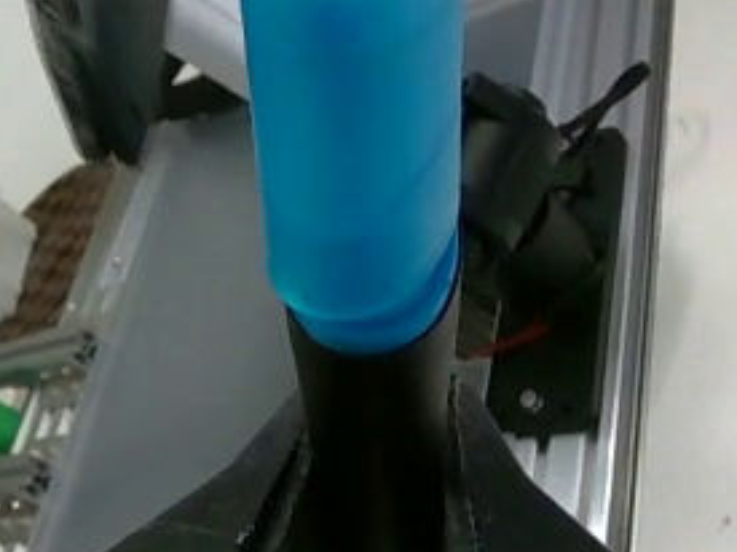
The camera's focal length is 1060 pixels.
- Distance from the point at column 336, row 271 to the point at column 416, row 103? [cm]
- ~1.8 centimetres
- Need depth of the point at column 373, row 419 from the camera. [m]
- ~0.108 metres
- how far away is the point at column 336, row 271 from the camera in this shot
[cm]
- ~9.3 centimetres
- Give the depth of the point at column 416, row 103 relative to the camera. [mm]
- ~83 millimetres
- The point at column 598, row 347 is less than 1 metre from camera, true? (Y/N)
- Y
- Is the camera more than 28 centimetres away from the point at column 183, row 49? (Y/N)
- Y
